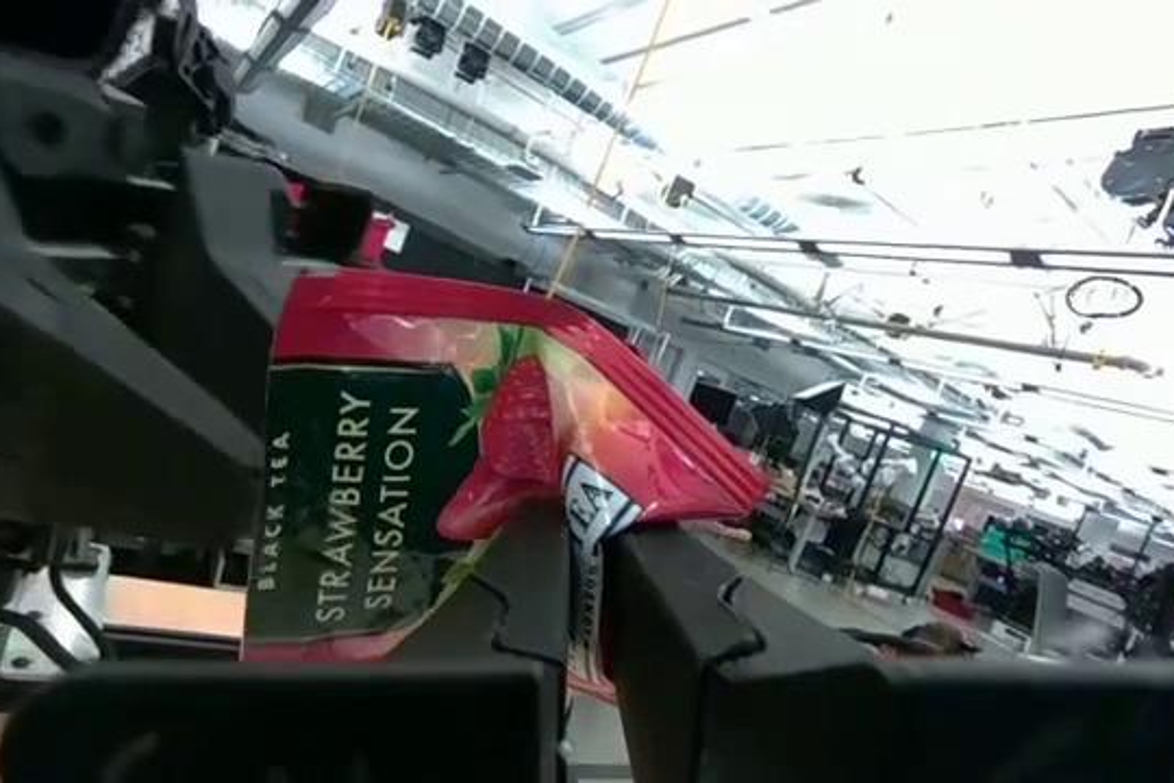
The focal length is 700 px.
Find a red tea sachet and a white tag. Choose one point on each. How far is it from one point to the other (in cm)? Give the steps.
Red tea sachet: at (403, 479), depth ≈ 9.8 cm
White tag: at (575, 499), depth ≈ 9.2 cm
Gap in the image plane ≈ 2.3 cm
Depth gap = 9.8 - 9.2 = 0.6 cm
Distance = √(gap in the image plane² + depth gap²) = √(2.3² + 0.6²) = 2.4 cm
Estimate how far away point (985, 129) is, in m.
3.367
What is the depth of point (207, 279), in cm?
12.8
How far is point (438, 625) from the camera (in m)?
0.063
